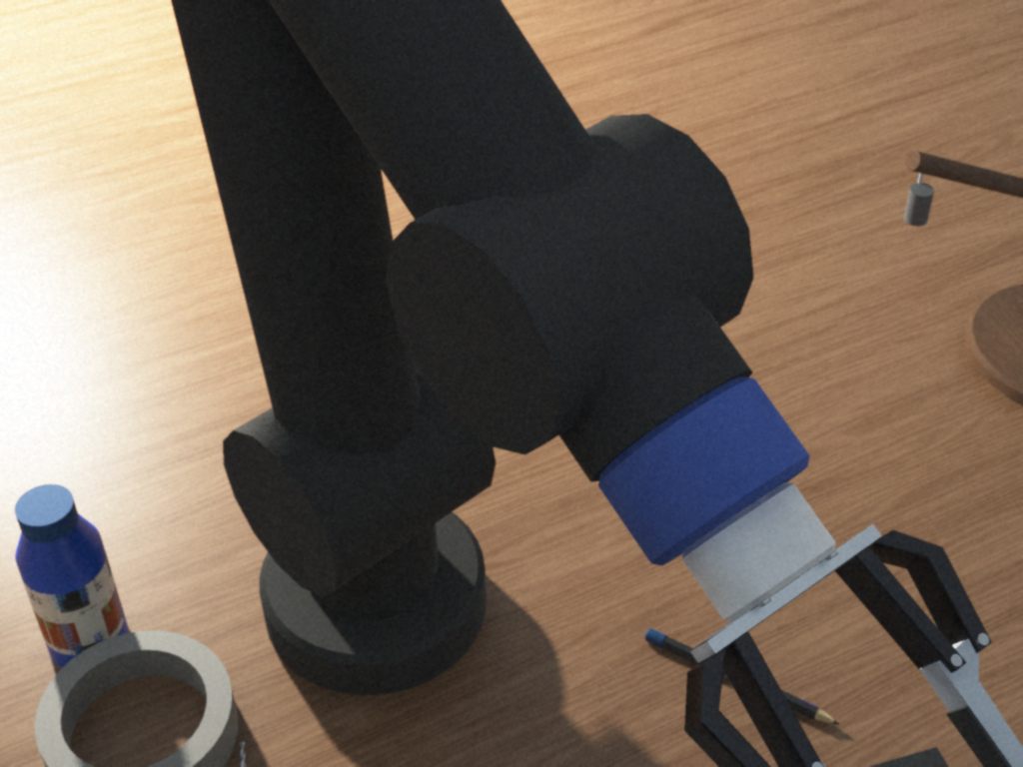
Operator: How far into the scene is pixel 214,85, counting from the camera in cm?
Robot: 60.6cm
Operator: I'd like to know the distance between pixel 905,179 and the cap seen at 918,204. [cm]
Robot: 33.4cm
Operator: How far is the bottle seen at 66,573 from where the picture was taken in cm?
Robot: 76.8cm
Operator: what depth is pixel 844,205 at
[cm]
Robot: 113.8cm
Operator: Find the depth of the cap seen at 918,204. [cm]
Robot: 84.3cm
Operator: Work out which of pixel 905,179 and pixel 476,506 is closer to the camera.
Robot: Pixel 476,506
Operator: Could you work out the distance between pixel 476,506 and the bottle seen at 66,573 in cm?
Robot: 25.5cm
